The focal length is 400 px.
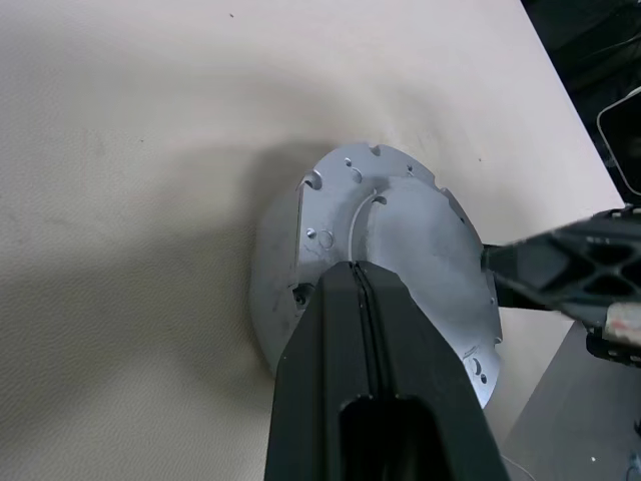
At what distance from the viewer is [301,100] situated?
19.0cm

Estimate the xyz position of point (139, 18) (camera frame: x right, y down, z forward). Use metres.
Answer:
(-0.069, -0.086, 0.147)

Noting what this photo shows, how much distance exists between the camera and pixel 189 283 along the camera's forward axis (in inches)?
5.07

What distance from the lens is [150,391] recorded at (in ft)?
0.371

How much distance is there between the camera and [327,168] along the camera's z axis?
12.1 cm

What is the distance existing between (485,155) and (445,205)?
0.630ft

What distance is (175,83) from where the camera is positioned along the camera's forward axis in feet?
0.489

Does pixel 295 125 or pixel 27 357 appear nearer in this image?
pixel 27 357

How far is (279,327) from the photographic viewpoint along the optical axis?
114mm

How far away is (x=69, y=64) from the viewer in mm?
126

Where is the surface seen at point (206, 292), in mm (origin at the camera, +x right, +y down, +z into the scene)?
(-38, 16, 131)

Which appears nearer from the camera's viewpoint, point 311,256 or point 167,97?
point 311,256

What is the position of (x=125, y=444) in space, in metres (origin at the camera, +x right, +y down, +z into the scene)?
(-0.053, 0.055, 0.106)

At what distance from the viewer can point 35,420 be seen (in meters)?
0.096

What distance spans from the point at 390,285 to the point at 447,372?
0.021 metres

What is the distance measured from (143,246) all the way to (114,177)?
24 mm

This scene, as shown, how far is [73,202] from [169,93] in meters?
0.056

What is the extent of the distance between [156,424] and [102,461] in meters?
0.015

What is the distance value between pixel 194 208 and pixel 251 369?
2.31 inches

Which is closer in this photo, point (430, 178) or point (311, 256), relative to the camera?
point (311, 256)

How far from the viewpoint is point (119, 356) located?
11.1 cm
